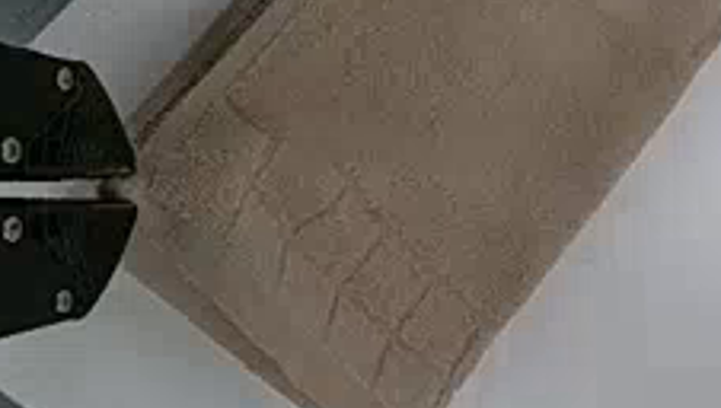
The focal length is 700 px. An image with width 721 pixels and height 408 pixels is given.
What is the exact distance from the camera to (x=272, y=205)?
0.826 ft

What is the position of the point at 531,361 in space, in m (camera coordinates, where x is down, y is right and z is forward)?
(0.070, 0.076, 0.308)

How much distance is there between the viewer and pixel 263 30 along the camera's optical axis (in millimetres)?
251

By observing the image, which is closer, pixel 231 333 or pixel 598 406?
pixel 231 333

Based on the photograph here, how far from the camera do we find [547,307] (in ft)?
1.014

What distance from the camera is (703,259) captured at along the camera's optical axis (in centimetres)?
33.2

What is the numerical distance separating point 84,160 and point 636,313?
0.254 m

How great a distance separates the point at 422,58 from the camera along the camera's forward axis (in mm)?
271

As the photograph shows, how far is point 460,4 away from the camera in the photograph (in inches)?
10.79

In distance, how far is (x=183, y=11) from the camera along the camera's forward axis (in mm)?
253

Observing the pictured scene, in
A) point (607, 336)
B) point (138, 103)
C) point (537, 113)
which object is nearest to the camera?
point (138, 103)

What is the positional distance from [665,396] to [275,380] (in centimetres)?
19.2

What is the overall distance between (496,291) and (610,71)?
0.351 feet

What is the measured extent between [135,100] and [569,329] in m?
0.209

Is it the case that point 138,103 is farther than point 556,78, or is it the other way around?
point 556,78

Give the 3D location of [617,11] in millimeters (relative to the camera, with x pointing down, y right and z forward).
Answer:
(-83, 110, 294)

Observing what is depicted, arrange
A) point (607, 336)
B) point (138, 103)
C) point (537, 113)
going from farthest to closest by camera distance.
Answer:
1. point (607, 336)
2. point (537, 113)
3. point (138, 103)

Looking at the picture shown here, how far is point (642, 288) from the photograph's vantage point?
12.71 inches

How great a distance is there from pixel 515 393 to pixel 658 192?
115 millimetres

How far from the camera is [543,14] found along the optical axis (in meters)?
0.284

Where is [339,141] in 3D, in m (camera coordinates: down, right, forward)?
(-0.024, -0.008, 0.263)

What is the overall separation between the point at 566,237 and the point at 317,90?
12.3 cm
